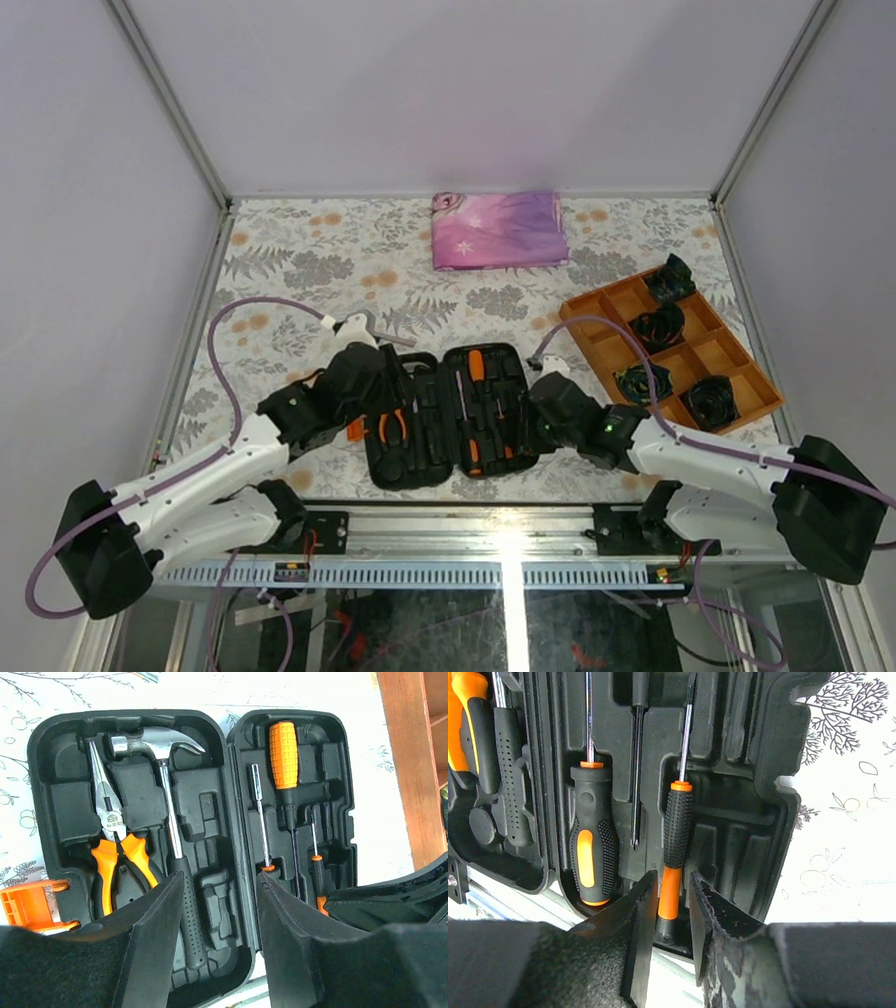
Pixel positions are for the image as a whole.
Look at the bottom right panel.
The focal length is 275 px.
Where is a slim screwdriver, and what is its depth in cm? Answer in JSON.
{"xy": [676, 823], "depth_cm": 14.4}
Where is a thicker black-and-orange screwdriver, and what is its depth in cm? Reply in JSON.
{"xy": [591, 840], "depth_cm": 17.4}
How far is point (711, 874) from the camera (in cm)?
14.8
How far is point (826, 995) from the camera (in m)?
0.029
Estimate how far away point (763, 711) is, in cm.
11.0
